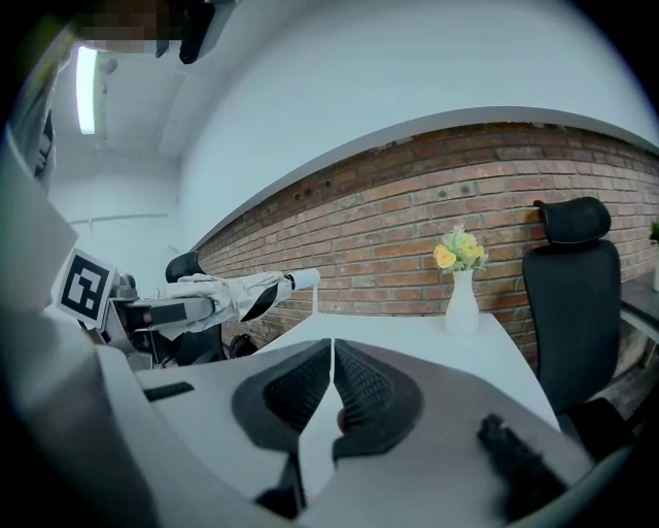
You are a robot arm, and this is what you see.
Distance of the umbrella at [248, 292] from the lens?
18.6 cm.
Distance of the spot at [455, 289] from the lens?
38.8 cm.
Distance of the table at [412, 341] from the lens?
43.2 cm.
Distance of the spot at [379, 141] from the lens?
48.0 cm.
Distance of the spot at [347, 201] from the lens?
65.6 cm.
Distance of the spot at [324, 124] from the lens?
49.8 cm.
